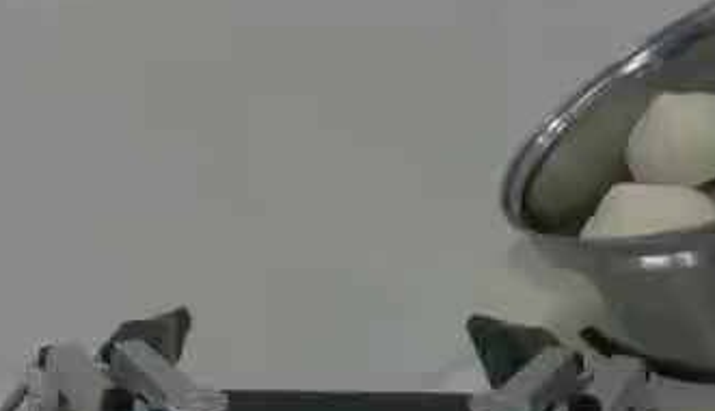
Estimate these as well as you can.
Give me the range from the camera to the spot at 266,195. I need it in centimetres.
43.4cm

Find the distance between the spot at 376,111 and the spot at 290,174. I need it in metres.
0.065m

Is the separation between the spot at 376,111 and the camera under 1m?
yes

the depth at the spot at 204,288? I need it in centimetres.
43.6cm

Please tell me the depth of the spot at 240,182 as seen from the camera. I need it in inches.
16.9in

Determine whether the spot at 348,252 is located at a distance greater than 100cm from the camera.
no

